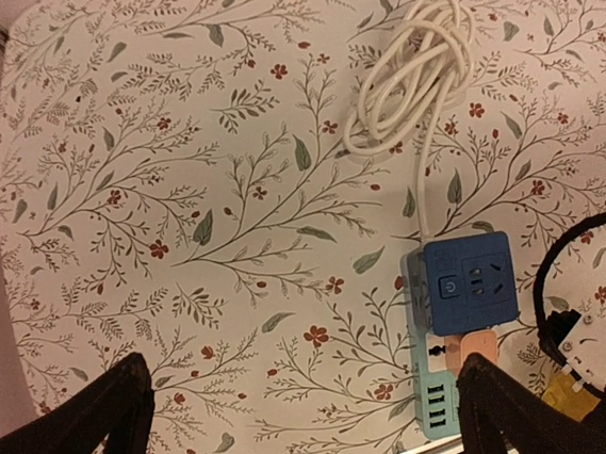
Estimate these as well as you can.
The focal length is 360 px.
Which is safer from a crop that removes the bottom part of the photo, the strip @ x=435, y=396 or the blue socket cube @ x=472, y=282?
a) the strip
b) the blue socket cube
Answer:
b) the blue socket cube
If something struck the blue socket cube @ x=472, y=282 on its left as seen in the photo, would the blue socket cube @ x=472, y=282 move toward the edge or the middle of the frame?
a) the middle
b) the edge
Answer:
b) the edge
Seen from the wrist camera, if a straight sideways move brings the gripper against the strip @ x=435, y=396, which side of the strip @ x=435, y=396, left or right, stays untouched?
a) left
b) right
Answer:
b) right
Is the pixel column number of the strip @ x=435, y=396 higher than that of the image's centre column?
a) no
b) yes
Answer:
b) yes
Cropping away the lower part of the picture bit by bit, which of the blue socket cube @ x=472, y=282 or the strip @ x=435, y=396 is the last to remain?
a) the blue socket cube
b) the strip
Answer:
a) the blue socket cube
